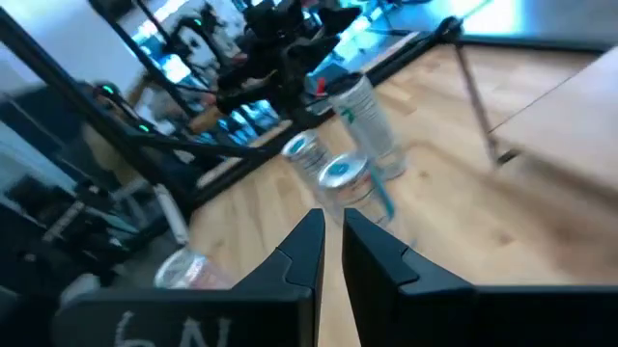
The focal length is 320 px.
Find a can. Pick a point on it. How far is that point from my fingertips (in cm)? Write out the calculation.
Where the fingertips would meet: at (338, 226), depth ≈ 10.9 cm
Can: at (352, 100), depth ≈ 39.8 cm
Ahead = object depth − fingertip depth = 39.8 − 10.9 = 28.9 cm
Right of the fingertips ≈ 4.7 cm
Down from the fingertips ≈ -11.0 cm
Total distance = √(ahead² + right² + down²) = √(28.9² + 4.7² + (-11.0)²) = 31.3 cm
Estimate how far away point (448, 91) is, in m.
0.562
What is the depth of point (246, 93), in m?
0.763
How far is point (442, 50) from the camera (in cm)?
72.5
